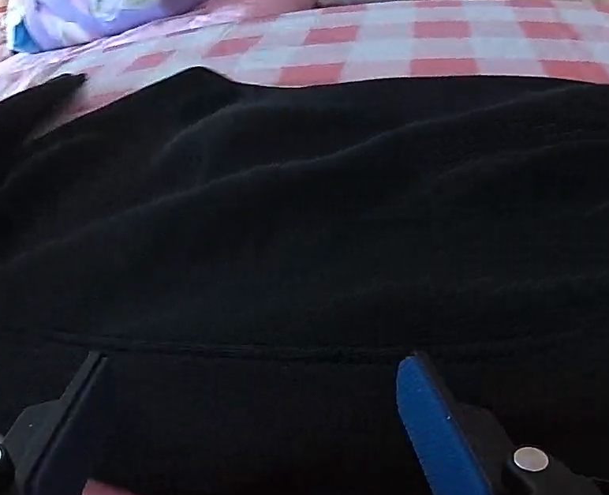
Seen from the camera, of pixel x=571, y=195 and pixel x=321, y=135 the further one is pixel x=321, y=135.
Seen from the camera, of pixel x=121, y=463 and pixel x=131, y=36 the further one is pixel x=131, y=36.
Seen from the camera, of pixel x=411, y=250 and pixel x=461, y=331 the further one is pixel x=411, y=250.
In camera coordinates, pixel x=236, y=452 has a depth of 14.9 centimeters.
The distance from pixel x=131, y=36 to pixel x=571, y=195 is 125.9 centimeters.
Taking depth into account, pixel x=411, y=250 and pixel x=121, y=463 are 14.0 centimeters apart.
